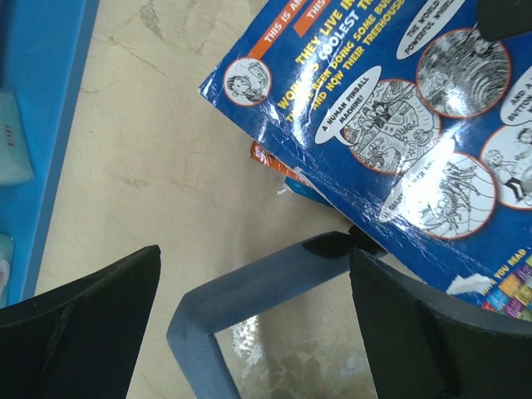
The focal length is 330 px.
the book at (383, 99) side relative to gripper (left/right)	right
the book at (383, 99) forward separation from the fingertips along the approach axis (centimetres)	5
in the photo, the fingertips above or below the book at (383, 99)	below
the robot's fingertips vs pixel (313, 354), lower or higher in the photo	higher
